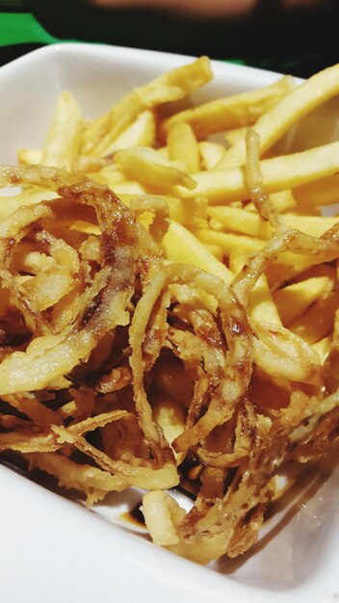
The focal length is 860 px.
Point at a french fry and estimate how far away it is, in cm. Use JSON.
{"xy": [230, 110], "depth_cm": 39.3}
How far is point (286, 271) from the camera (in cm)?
34.5
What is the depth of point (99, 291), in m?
0.298
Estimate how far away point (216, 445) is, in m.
0.308
